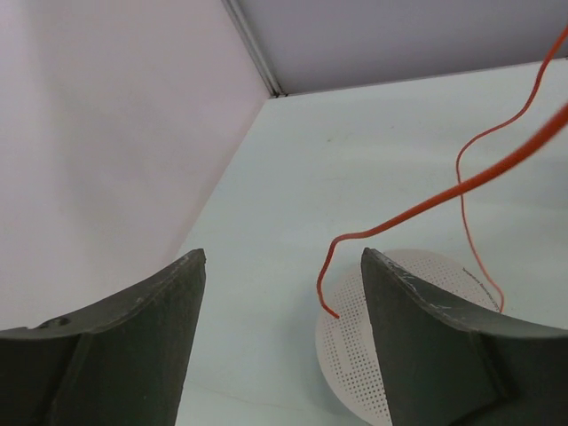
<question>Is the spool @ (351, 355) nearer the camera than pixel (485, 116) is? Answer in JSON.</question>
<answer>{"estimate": true}</answer>
